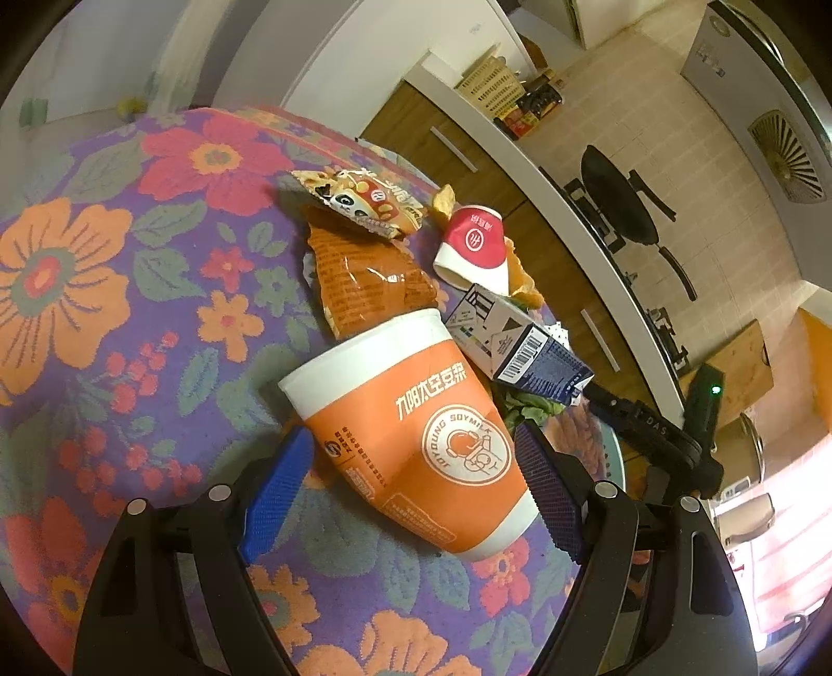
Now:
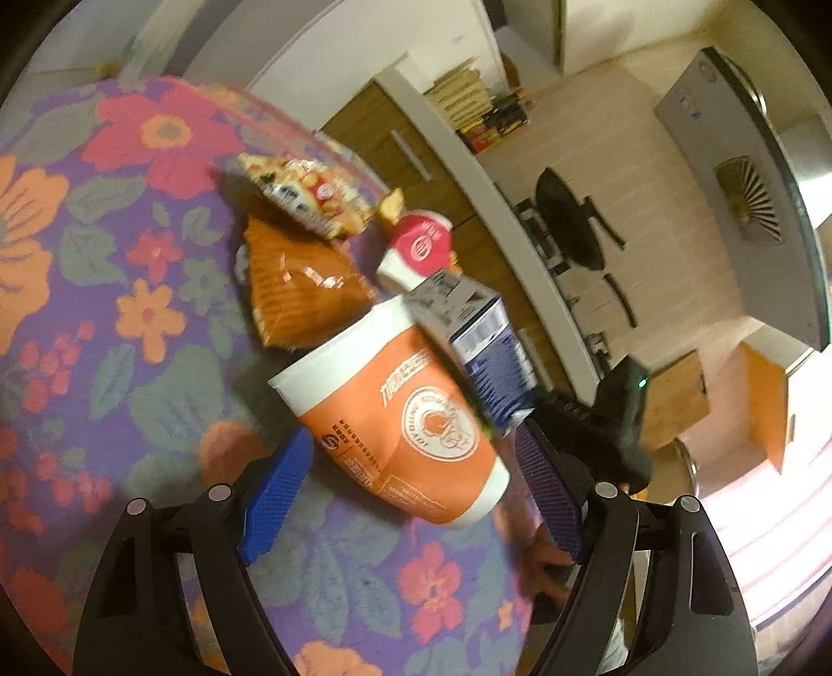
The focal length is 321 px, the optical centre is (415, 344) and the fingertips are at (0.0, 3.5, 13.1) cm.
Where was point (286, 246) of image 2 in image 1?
[349, 249]
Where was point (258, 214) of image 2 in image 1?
[319, 223]
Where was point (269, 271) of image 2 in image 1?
[334, 273]
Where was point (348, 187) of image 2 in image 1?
[399, 189]
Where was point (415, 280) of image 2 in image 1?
[472, 271]
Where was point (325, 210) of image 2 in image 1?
[381, 213]
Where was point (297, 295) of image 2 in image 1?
[361, 293]
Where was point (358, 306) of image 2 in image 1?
[420, 299]
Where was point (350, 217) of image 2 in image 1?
[405, 217]
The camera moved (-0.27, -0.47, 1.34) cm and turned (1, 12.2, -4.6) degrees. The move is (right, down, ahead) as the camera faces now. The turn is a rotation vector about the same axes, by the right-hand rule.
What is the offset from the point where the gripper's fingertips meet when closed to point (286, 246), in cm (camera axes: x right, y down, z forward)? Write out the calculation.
Same point in image 1: (349, 249)
Lens distortion: small
With the camera's turn undone = (349, 249) rotated by (-1, -12.2, 4.6) degrees = (282, 241)
Shift in y = 241 − 246 = -5 px, too small to triangulate
Depth ≈ 15.8 cm
Right of the camera ≈ -7.0 cm
Down from the camera ≈ -5.3 cm
From the fingertips = (right, down, depth) − fingertips = (-7.0, -5.3, 15.8) − (0.0, 3.5, 13.1) = (-7.0, -8.8, 2.7) cm
Would the fingertips close on that exact spot? no
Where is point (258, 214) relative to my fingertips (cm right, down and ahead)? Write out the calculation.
Same point in image 1: (319, 223)
Lens distortion: too large to triangulate
Depth ≈ 15.9 cm
Right of the camera ≈ -9.1 cm
Down from the camera ≈ -7.6 cm
From the fingertips = (right, down, depth) − fingertips = (-9.1, -7.6, 15.9) − (0.0, 3.5, 13.1) = (-9.1, -11.1, 2.8) cm
Would the fingertips close on that exact spot? no
